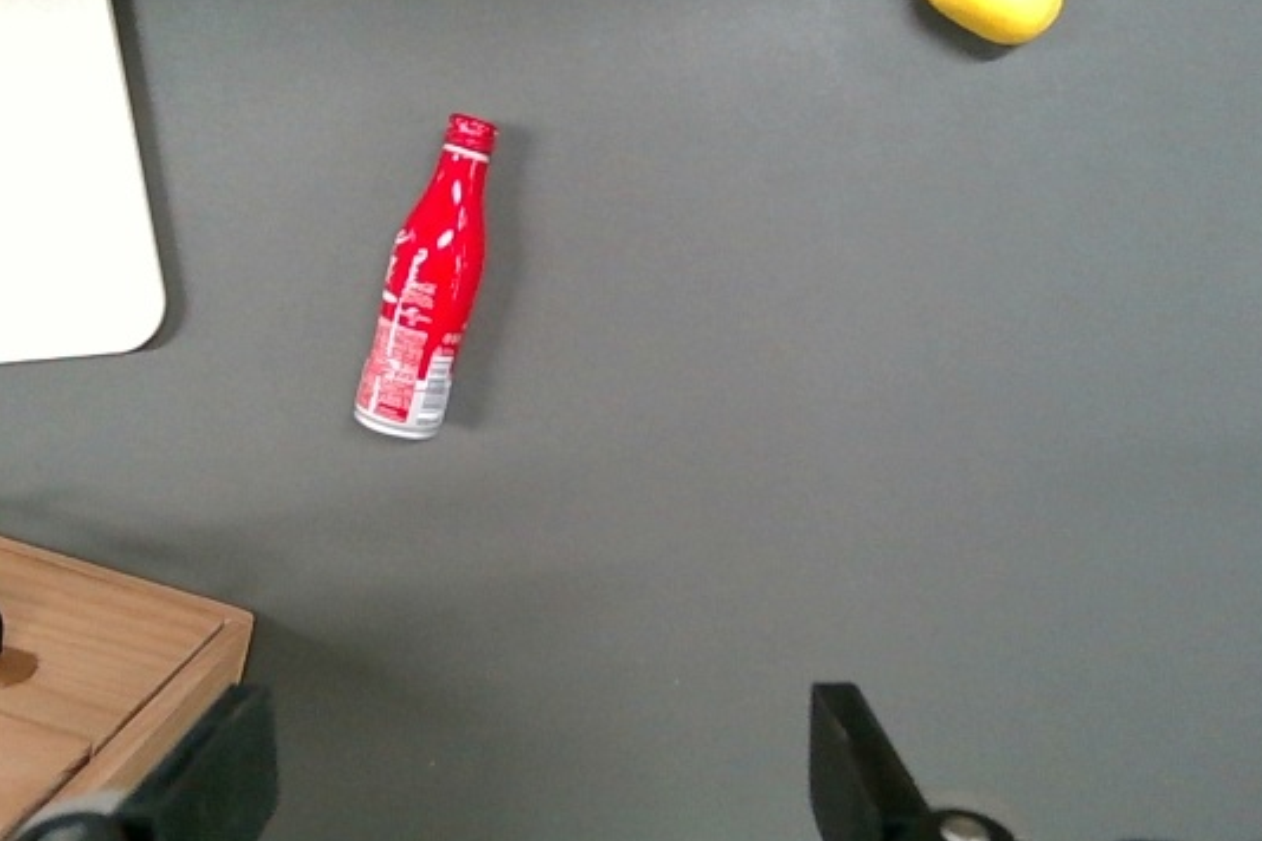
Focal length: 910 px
(1) how wide would u say the bottle is
Solution: About 52 millimetres across.
(2) Give me the longest visible dimension of the bottle.
Solution: Estimated 192 millimetres.
